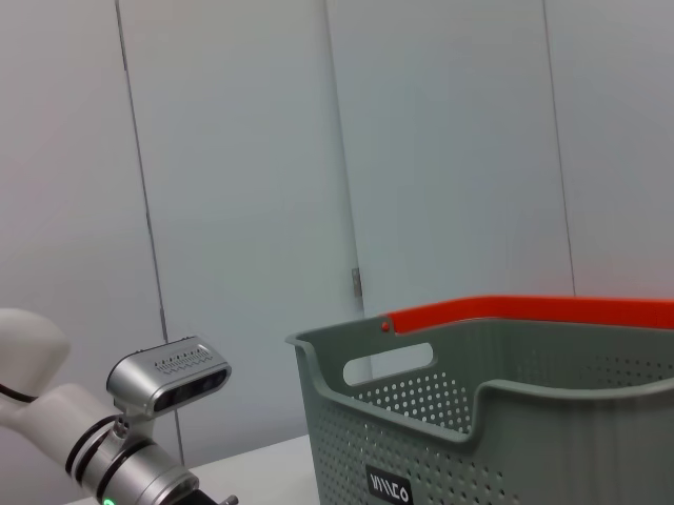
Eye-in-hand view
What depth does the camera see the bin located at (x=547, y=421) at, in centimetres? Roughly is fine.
32 centimetres.
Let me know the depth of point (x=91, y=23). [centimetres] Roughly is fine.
83 centimetres.
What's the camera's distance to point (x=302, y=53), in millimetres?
937 millimetres.
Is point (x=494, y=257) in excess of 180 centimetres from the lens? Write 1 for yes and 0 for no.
0
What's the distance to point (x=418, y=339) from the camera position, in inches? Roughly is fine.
26 inches.
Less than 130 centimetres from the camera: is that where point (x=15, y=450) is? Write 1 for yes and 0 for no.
1
